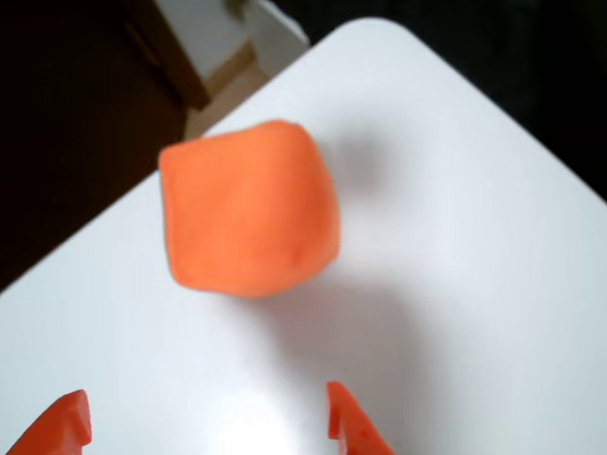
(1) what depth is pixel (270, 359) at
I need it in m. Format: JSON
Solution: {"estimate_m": 0.171}
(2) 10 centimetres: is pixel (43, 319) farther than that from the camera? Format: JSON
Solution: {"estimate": true}
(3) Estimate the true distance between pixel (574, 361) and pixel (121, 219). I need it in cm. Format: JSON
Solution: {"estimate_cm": 25.0}
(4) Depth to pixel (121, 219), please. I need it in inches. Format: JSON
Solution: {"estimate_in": 7.3}
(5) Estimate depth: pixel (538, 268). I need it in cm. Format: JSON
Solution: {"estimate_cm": 17.0}
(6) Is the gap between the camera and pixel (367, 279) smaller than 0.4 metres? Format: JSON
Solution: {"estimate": true}
